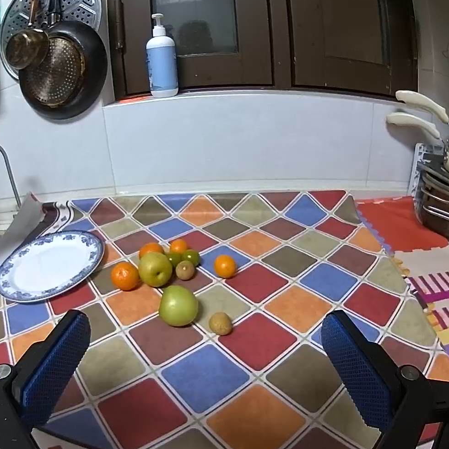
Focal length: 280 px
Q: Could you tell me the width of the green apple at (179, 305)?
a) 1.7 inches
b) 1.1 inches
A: a)
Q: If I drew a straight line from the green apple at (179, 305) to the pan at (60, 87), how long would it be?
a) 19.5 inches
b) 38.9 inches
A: a)
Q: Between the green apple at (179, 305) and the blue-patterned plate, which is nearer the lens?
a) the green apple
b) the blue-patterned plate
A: a)
